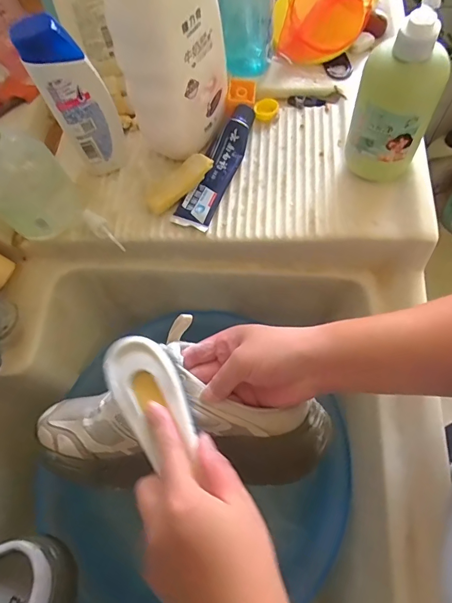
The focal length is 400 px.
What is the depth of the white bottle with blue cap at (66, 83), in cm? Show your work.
Endpoints: (27, 16), (119, 169)
True span ≈ 18.3 cm
Span in pixels = √((119 - 27)² + (169 - 16)²) = 179 px
Depth = focal length × true span / span in pixels = 400 × 18.3 / 179 = 40.9 cm
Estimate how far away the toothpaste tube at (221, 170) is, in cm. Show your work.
Endpoints: (248, 105), (188, 226)
True span ≈ 15.2 cm
Span in pixels = √((248 - 188)² + (226 - 105)²) = 135 px
Depth = focal length × true span / span in pixels = 400 × 15.2 / 135 = 45.0 cm
